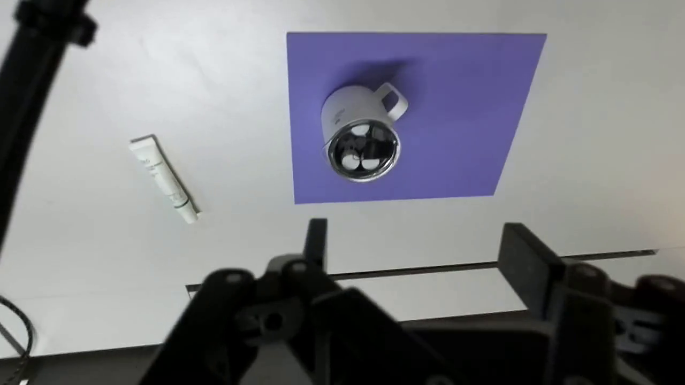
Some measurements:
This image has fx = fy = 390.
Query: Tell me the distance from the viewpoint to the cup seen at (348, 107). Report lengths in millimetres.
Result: That's 451 millimetres.
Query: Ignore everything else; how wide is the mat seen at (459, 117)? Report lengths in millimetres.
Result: Maybe 327 millimetres.
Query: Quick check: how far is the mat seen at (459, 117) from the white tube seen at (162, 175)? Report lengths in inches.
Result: Approximately 16.5 inches.
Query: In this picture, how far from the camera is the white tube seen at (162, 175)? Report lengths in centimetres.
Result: About 53.4 centimetres from the camera.
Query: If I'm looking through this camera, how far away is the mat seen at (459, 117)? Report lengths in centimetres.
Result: Approximately 55.4 centimetres.
